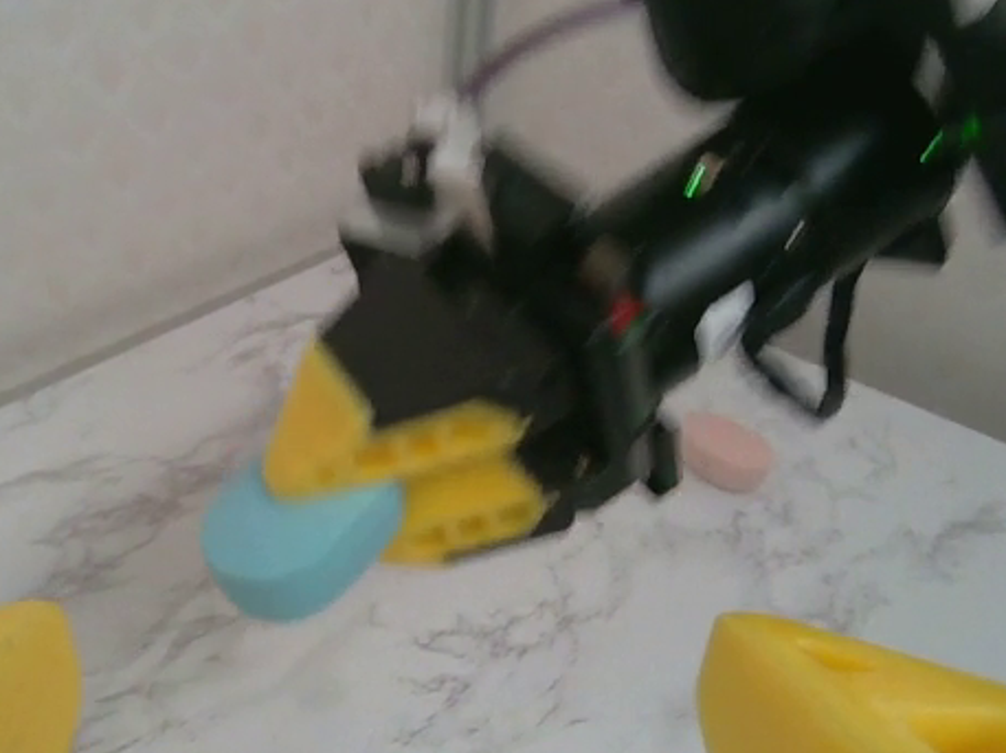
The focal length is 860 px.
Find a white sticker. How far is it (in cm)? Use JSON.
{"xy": [719, 330], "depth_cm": 22.1}
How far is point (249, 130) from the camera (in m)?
0.690
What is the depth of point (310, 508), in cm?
21.9
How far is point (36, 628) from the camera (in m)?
0.081
